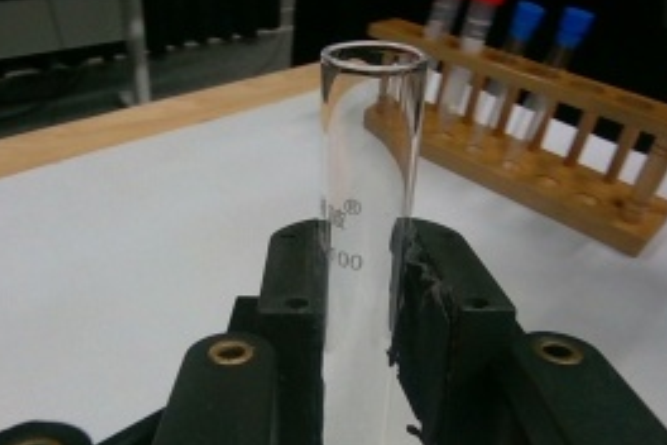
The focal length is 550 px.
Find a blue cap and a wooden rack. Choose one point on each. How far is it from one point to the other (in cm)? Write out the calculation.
Blue cap: pixel (577, 21), depth ≈ 34.0 cm
Wooden rack: pixel (617, 211), depth ≈ 36.7 cm
Difference across the image ≈ 12.3 cm
Depth difference = 36.7 - 34.0 = 2.7 cm
Distance = sqrt(difference across the image^2 + depth difference^2) = sqrt(12.3^2 + 2.7^2) = 12.6 cm
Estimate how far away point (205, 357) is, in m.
0.070
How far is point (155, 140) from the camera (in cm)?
42.2
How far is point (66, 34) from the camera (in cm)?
161.6
